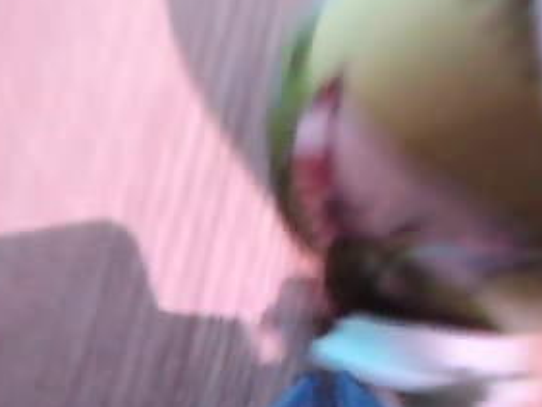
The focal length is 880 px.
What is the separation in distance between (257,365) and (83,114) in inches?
2.18

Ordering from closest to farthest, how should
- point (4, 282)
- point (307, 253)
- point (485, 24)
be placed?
point (485, 24)
point (4, 282)
point (307, 253)

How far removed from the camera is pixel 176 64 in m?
0.163

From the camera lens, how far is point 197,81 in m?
0.164

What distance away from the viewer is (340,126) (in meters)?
0.138

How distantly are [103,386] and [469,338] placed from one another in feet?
0.203

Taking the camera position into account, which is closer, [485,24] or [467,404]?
[485,24]

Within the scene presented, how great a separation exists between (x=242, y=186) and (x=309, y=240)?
1.6 centimetres

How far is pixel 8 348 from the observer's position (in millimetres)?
144

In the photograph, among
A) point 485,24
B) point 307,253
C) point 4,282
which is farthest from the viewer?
point 307,253

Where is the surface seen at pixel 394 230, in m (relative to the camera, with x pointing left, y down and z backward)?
(-0.019, 0.004, -0.132)

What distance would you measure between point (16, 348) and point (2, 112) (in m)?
0.039

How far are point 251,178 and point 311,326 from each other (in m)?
0.031

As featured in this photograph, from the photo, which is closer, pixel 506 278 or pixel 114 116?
pixel 506 278

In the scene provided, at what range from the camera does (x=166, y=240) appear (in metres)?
0.158

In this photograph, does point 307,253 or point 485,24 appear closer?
point 485,24

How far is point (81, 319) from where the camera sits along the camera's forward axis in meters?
0.150

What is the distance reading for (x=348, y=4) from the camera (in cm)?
14.3

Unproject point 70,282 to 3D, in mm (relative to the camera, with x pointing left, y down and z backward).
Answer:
(34, 13, -150)

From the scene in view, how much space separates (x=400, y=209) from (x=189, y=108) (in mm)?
52

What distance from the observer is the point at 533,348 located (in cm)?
18.8

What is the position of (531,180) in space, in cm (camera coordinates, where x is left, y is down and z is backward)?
(-3.0, -0.3, -10.2)

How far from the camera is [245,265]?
164 mm
